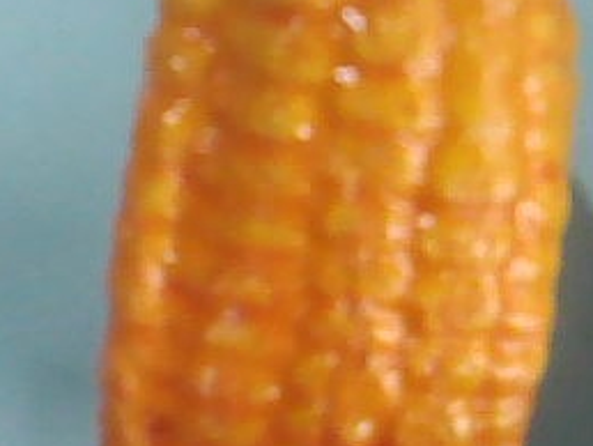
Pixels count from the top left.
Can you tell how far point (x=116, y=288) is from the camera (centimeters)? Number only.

10.6

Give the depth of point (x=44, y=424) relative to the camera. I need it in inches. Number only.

6.9

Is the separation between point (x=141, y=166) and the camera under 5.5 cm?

No

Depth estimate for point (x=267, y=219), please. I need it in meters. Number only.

0.101

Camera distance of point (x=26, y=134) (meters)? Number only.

0.175

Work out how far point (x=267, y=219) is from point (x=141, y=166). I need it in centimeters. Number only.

1.4

